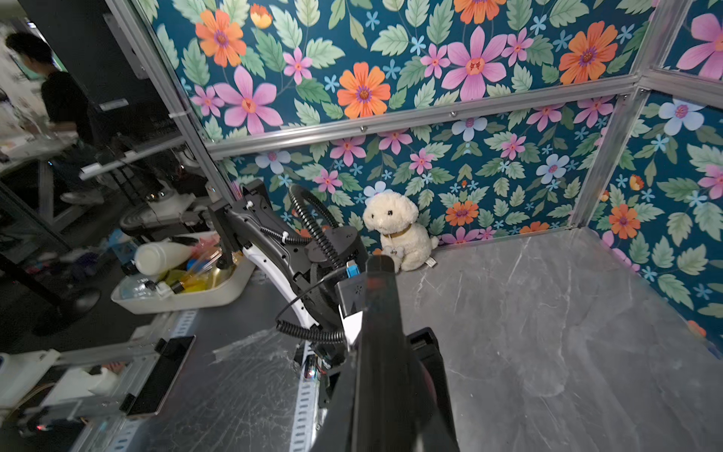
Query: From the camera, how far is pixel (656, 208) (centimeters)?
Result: 58.9 cm
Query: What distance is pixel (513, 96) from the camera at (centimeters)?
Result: 57.5 cm
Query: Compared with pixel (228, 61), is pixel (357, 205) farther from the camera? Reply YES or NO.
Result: YES
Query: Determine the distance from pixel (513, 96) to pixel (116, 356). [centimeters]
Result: 114.0 cm
